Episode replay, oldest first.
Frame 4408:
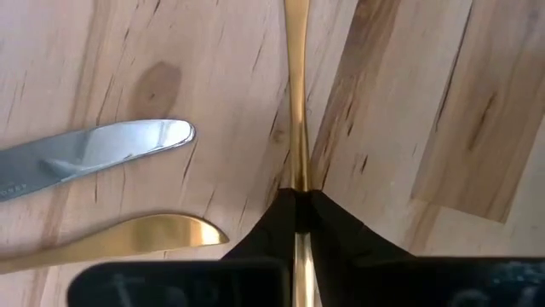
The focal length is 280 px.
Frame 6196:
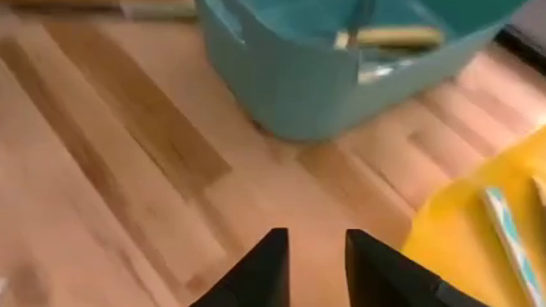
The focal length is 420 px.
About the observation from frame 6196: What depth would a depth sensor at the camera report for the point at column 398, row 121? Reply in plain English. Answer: Its depth is about 14.8 in.
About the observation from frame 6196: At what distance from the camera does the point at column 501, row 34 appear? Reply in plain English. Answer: Approximately 18.1 in.
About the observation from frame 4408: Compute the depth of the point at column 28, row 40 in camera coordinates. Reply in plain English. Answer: The point at column 28, row 40 sits about 3.3 in away.
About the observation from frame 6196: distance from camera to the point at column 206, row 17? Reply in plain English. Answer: Somewhere near 12.6 in.
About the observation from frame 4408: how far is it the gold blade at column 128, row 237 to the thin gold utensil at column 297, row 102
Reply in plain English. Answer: That's roughly 2.8 in.
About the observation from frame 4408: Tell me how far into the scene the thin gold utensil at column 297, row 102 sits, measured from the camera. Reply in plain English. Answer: Somewhere near 3.5 in.
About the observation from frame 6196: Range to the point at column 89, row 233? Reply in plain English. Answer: It's about 11.3 in away.
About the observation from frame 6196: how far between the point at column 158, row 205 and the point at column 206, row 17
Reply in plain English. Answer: It's about 5.7 in.
